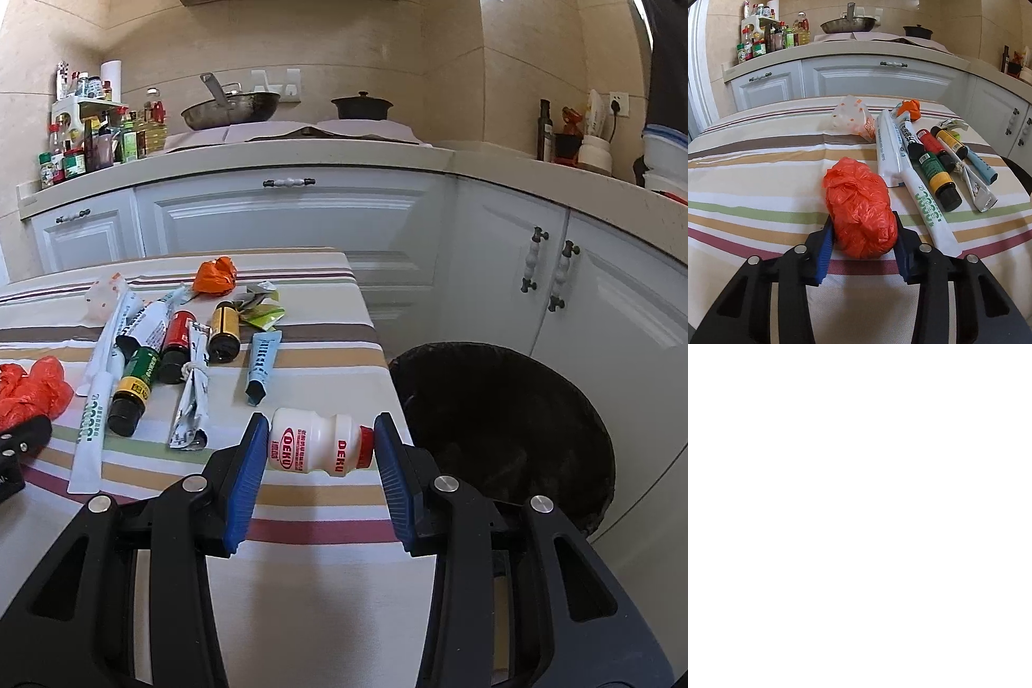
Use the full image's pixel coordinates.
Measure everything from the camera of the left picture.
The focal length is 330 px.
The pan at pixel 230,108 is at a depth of 27.2 in.
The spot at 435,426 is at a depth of 16.1 in.
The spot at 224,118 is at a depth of 28.2 in.
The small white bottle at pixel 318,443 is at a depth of 4.4 in.
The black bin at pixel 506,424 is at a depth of 15.2 in.
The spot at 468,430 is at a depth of 16.1 in.
